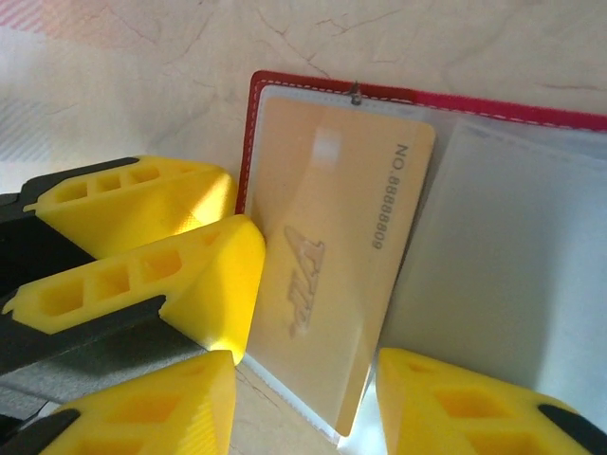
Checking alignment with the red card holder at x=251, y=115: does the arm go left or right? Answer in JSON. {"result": "left"}
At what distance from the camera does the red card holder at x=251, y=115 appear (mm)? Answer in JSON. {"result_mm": 127}
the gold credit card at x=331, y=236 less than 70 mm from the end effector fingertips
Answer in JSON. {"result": true}
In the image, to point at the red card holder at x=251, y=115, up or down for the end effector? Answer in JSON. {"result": "up"}
